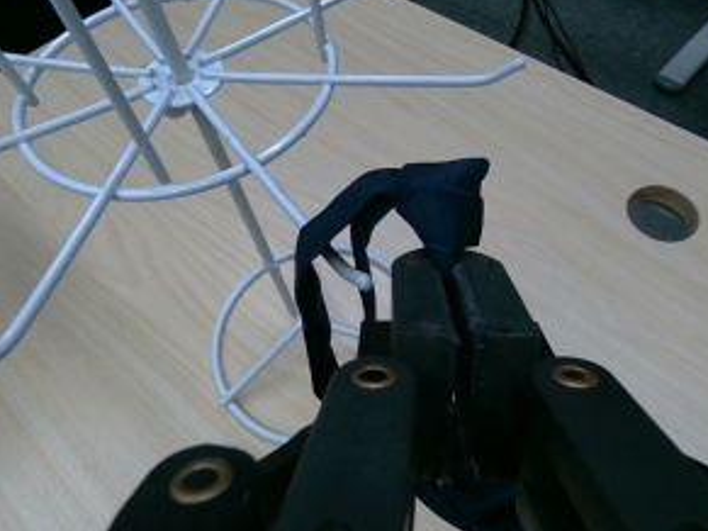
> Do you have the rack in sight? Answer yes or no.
yes
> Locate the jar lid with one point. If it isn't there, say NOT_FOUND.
NOT_FOUND
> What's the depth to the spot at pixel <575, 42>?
131.4 cm
